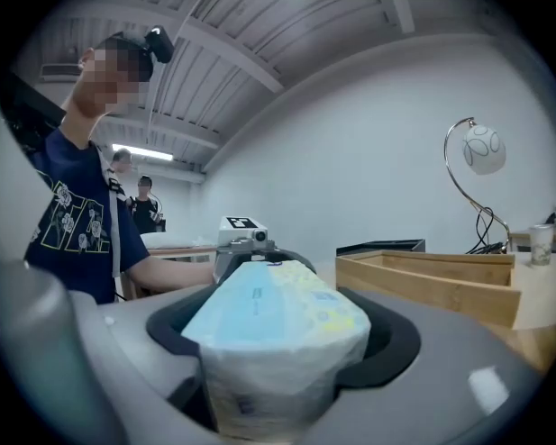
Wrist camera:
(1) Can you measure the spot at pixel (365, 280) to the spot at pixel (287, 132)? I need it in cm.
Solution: 177.0 cm.
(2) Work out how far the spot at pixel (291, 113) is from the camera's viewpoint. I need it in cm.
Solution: 143.2 cm.
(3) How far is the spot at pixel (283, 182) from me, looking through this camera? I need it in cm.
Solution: 151.0 cm.
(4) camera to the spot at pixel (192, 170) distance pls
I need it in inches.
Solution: 146.1 in.
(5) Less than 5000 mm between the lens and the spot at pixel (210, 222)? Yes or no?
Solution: Yes.
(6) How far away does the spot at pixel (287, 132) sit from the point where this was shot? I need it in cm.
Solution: 148.1 cm.
